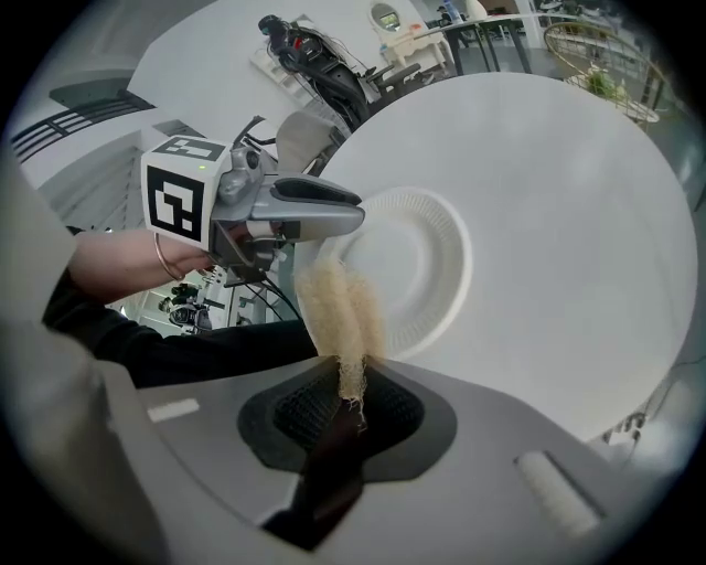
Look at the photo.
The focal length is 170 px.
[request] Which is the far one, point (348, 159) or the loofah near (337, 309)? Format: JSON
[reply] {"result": "point (348, 159)"}
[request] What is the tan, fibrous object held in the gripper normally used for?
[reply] It is normally used for scrubbing, such as washing skin or dishes.
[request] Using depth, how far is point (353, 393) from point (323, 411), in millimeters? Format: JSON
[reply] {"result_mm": 25}
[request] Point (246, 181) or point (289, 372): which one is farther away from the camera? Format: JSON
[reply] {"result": "point (246, 181)"}
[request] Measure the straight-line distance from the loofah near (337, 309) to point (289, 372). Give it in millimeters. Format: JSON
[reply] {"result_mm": 52}
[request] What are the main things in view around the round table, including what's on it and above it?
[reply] white plate, loofah, two grippers, person's arm, chair
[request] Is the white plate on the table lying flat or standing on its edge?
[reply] lying flat
